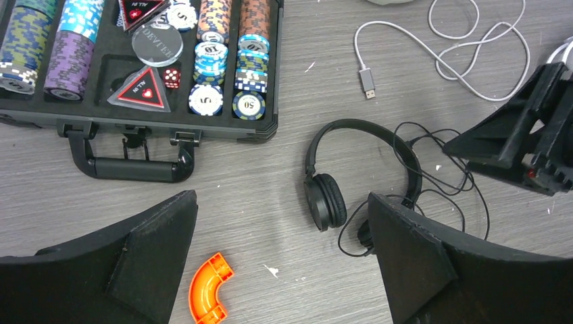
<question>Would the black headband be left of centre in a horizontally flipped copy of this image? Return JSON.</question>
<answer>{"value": "yes"}</answer>
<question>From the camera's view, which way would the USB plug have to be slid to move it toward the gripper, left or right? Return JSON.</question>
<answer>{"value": "left"}</answer>
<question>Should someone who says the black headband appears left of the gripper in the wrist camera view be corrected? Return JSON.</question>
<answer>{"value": "yes"}</answer>
